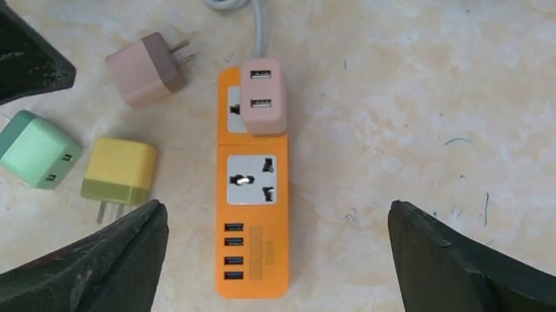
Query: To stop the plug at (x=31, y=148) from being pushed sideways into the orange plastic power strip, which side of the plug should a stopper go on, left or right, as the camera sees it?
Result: right
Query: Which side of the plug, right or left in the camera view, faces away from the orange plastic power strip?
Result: left
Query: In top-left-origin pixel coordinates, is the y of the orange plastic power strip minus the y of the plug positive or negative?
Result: positive
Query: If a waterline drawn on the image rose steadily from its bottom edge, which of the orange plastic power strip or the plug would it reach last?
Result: the plug
